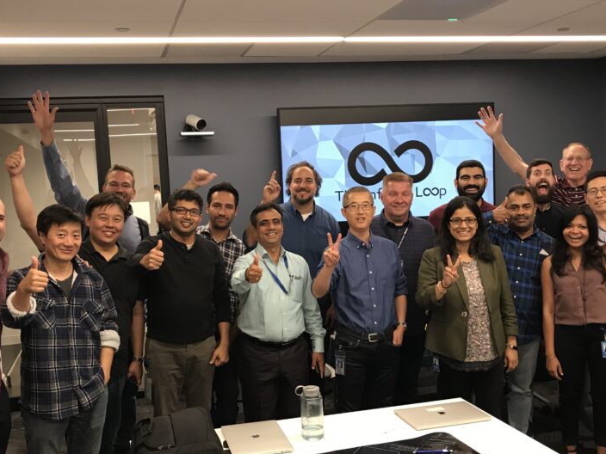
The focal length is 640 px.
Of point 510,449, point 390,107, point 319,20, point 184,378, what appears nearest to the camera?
point 510,449

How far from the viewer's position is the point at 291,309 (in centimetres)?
336

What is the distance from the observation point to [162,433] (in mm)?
2262

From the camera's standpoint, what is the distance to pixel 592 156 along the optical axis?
6.51 metres

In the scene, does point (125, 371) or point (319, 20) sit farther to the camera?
point (319, 20)

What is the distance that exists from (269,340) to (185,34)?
7.66ft

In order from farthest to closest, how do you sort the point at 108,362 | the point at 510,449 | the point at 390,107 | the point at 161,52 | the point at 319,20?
the point at 390,107, the point at 161,52, the point at 319,20, the point at 108,362, the point at 510,449

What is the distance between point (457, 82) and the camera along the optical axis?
618 cm

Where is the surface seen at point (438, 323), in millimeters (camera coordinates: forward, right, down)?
(3471, 737, 529)

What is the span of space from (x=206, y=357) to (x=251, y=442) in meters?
1.00

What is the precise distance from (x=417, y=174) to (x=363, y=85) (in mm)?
968

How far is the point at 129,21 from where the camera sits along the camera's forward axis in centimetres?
398

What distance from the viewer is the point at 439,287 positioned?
10.8ft

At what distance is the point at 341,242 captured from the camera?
143 inches

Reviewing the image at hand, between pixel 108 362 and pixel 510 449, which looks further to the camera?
pixel 108 362

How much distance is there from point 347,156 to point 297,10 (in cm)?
206

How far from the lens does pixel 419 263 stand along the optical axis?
156 inches

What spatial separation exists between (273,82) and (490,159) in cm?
220

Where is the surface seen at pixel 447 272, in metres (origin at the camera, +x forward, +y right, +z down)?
(3.23, 0.73, 0.23)

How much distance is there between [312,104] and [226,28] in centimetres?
163

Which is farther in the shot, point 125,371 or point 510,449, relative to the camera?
point 125,371

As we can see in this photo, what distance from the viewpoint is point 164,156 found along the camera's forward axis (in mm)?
5508

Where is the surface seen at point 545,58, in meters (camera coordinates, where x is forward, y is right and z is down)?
(6.32, 2.35, -1.63)
